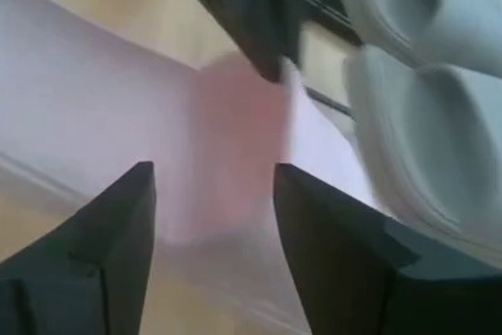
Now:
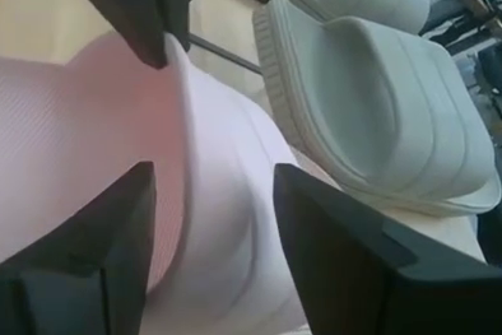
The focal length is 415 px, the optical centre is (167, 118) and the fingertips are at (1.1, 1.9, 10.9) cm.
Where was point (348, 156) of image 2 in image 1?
[441, 201]
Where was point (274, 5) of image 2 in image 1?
[365, 52]
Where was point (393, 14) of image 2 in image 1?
[495, 63]
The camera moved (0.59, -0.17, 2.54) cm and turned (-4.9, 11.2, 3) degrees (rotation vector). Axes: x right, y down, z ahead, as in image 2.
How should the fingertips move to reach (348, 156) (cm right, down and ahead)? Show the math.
In image 1: (441, 201)
Lens distortion: small, but the shift is too small to rely on once the turn is undone
Depth by eye: about 20.2 cm
Right of the camera = (x - centre x) * depth / focal length = (348 - 167) * 20.2 / 415 = 8.8 cm
Down from the camera = (y - centre y) * depth / focal length = (156 - 118) * 20.2 / 415 = 1.8 cm
Offset = (right, down, depth) - fingertips = (8.8, 1.8, 20.2) - (1.1, 1.9, 10.9) = (7.7, -0.1, 9.3) cm
Is that point where the fingertips would close? no
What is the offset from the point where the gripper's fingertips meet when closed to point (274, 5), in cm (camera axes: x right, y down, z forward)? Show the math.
In image 1: (365, 52)
Lens distortion: small
With the camera's turn undone = (365, 52) rotated by (4.9, -11.2, -3) degrees = (271, 13)
Disparity in y = 13 - 5 = 8 px, too small to triangulate
Depth by eye: about 20.7 cm
Right of the camera = (x - centre x) * depth / focal length = (274 - 167) * 20.7 / 415 = 5.3 cm
Down from the camera = (y - centre y) * depth / focal length = (5 - 118) * 20.7 / 415 = -5.6 cm
Offset = (right, down, depth) - fingertips = (5.3, -5.6, 20.7) - (1.1, 1.9, 10.9) = (4.2, -7.5, 9.8) cm
Is that point where the fingertips would close? no
